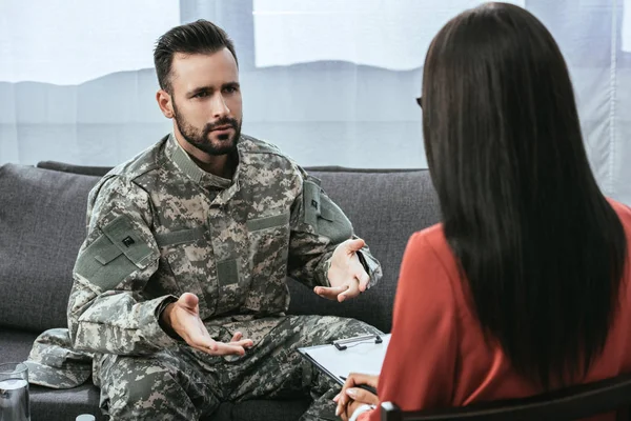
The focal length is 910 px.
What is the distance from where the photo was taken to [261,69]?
10.0ft

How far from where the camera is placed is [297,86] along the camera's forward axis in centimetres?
304

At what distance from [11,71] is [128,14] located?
19.0 inches

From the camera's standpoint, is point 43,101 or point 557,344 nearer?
point 557,344

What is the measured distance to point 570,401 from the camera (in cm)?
106

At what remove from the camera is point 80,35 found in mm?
3098

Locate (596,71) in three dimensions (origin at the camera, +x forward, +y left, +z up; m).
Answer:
(2.96, -0.92, 0.45)

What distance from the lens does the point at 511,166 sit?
1085 millimetres

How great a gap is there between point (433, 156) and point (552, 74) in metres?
0.17

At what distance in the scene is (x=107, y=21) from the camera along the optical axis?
308cm

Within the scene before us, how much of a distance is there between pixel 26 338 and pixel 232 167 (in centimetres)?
83

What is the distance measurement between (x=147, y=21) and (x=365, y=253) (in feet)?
4.18

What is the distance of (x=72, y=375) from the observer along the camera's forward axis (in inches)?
90.4

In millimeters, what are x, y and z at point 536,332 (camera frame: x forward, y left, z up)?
(1124, -273, -150)

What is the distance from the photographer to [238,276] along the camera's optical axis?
2.28m

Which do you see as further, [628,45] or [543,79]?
[628,45]

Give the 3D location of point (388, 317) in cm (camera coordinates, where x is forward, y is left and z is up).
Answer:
(251, -20, -29)

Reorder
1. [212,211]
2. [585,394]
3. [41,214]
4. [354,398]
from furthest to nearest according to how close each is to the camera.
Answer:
[41,214] > [212,211] > [354,398] > [585,394]

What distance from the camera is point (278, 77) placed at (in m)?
3.05

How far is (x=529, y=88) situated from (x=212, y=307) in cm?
137

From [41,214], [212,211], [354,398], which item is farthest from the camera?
[41,214]

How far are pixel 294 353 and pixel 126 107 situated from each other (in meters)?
1.26

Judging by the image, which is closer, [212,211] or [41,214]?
[212,211]
